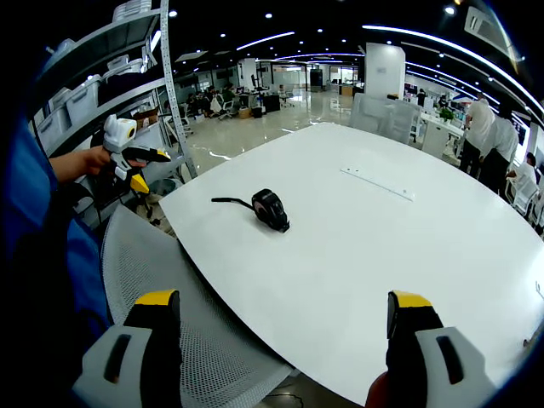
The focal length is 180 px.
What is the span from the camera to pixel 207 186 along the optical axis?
647mm

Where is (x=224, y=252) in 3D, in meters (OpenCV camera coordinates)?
(-0.113, 0.114, 0.406)

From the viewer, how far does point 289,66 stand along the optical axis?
17.537ft

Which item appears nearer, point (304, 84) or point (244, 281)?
point (244, 281)

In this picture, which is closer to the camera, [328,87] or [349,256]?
[349,256]

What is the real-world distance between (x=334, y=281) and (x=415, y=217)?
1.091 feet

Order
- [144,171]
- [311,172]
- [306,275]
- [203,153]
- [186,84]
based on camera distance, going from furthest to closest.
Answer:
1. [186,84]
2. [203,153]
3. [144,171]
4. [311,172]
5. [306,275]

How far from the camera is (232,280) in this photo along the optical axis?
347 mm

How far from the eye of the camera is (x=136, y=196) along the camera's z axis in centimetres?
92.6

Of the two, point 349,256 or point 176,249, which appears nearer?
point 349,256

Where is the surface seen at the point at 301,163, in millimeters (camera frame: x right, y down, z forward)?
(117, -158, 694)

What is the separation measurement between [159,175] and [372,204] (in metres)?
1.151

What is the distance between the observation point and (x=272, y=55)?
5325 millimetres

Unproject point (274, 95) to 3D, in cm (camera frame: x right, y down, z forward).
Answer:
(5.6, -329.8, 481.4)

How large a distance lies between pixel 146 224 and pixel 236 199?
0.914ft

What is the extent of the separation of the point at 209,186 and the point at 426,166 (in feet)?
3.270

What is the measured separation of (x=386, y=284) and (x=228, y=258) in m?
0.351

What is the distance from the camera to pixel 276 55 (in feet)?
17.453

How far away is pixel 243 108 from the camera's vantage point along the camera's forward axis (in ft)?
15.573

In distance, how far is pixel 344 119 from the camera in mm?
3994

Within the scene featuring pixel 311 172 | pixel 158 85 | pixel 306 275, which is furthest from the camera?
pixel 158 85

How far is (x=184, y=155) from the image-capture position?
1065 millimetres

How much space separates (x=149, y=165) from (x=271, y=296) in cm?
127.1
